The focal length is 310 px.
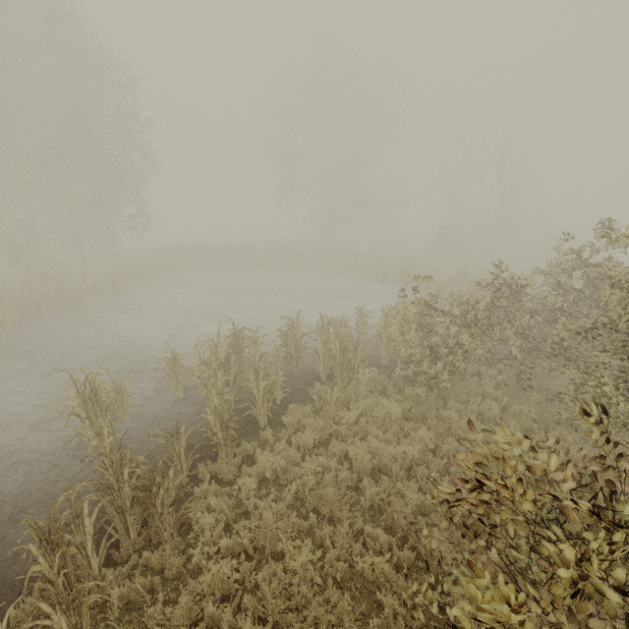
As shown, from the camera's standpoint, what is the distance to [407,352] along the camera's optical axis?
827cm

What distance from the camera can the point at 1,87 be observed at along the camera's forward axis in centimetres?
1662

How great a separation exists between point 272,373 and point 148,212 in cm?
2022

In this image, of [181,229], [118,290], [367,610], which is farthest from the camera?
[181,229]

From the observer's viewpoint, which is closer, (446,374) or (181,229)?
(446,374)

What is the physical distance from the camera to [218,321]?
14.8 metres

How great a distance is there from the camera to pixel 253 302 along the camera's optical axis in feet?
57.8

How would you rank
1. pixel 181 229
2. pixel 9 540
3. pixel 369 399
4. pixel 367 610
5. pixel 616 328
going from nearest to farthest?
pixel 367 610 → pixel 616 328 → pixel 9 540 → pixel 369 399 → pixel 181 229

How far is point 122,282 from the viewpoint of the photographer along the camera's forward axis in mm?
18016

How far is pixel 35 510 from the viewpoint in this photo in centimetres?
574

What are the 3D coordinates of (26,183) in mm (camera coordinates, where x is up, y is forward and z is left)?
(6727, 16125, 14790)

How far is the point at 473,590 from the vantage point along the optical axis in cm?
273

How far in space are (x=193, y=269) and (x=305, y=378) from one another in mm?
18785

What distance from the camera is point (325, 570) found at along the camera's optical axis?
4723 millimetres

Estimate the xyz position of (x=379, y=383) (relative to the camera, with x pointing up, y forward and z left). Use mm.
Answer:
(-1954, 8867, -1843)

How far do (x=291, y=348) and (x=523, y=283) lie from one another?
6.88m

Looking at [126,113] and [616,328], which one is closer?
[616,328]

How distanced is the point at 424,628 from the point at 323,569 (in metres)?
1.46

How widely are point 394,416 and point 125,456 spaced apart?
5611 millimetres

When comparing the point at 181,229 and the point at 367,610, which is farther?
the point at 181,229

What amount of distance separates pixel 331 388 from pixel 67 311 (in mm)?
15356

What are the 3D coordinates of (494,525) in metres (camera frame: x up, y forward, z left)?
(-2.10, 3.14, -1.80)

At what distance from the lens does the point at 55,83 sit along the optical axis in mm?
17906
